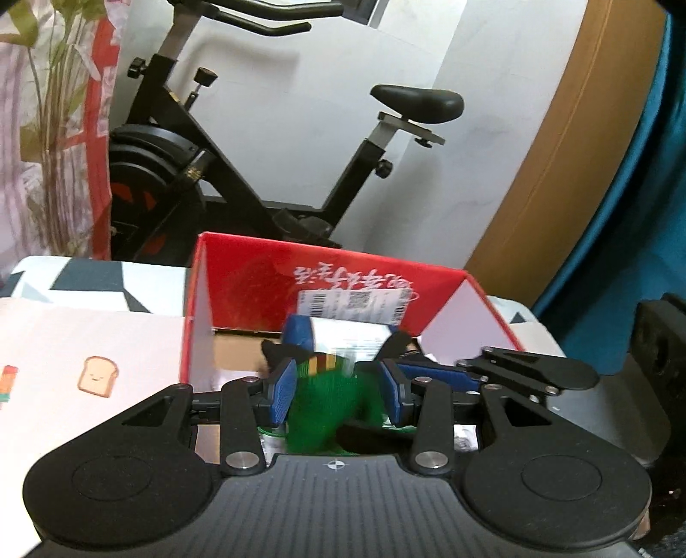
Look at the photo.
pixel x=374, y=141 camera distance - 776 millimetres.
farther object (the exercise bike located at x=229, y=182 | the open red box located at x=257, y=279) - The exercise bike.
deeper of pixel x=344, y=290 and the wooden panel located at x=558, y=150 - The wooden panel located at x=558, y=150.
